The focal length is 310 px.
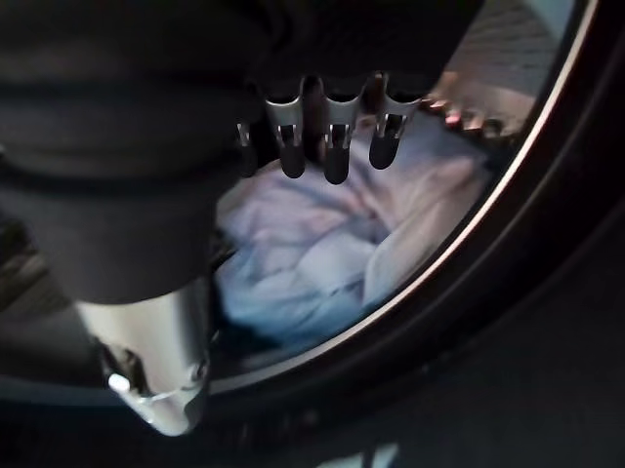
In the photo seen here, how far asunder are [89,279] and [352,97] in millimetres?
99

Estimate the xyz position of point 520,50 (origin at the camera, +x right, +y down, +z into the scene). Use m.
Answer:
(0.081, -0.073, 0.112)

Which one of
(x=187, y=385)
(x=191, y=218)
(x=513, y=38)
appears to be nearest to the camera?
(x=191, y=218)

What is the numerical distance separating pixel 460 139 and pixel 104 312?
0.152m

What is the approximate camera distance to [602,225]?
11.3cm

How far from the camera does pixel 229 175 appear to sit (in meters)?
0.062

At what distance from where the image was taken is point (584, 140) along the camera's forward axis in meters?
0.100

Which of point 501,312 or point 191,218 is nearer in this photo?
point 191,218

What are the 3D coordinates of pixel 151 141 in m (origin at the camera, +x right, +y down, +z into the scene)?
(-0.023, -0.017, 0.048)

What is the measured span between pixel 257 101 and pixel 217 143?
0.013 m

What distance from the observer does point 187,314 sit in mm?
76

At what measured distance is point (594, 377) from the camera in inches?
4.18

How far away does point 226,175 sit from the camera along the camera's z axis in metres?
0.061

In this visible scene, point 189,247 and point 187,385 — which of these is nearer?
point 189,247

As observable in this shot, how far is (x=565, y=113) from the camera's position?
0.098 meters

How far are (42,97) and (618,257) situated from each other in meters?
0.166

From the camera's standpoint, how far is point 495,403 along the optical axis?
0.382ft

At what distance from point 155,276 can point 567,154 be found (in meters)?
0.131

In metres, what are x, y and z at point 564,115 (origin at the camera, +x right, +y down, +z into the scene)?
(0.086, -0.043, 0.098)

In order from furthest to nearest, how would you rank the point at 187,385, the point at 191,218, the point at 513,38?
the point at 513,38 > the point at 187,385 > the point at 191,218

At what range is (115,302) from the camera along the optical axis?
0.216ft

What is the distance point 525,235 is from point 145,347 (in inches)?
5.21

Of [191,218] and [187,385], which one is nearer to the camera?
[191,218]
